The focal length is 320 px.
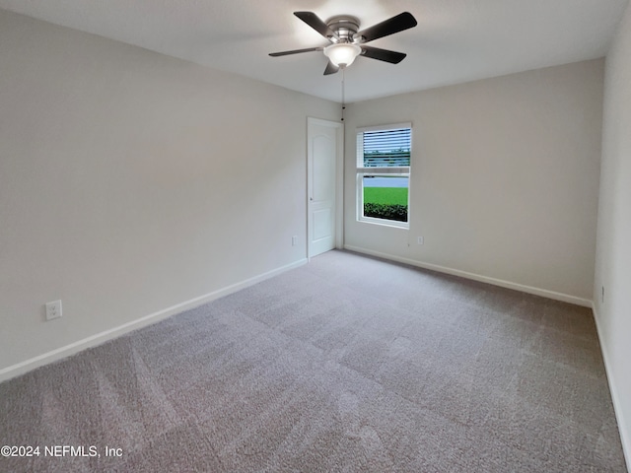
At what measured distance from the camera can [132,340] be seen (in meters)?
2.62

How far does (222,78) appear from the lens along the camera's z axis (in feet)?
10.7

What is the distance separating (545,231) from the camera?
3338 mm

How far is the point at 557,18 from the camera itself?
2127 millimetres

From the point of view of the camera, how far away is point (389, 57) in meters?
2.26

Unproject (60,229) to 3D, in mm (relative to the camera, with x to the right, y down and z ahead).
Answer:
(-1884, -55, 2330)

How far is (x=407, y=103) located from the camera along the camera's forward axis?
4242 mm

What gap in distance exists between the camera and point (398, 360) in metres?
2.34

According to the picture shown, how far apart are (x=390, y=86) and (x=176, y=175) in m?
2.71

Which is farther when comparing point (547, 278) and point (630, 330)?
point (547, 278)

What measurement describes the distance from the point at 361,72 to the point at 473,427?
10.5 ft

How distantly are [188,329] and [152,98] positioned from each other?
206 centimetres

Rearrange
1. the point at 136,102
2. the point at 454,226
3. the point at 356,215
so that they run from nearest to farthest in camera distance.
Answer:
the point at 136,102
the point at 454,226
the point at 356,215

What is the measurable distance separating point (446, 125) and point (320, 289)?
8.38ft

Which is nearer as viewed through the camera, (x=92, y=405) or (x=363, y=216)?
(x=92, y=405)

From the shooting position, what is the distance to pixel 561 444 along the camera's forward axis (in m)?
1.61

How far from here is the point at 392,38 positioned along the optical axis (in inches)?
97.3

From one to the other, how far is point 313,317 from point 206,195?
1654mm

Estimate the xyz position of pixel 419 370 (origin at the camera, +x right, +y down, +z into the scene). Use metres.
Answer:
(0.73, 0.94, 2.22)

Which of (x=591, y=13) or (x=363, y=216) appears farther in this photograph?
(x=363, y=216)

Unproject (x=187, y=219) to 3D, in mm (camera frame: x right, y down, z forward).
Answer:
(-1269, -171, 3133)

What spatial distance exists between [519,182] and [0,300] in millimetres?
4653

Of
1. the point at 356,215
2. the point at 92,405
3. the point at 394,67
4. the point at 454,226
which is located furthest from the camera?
the point at 356,215
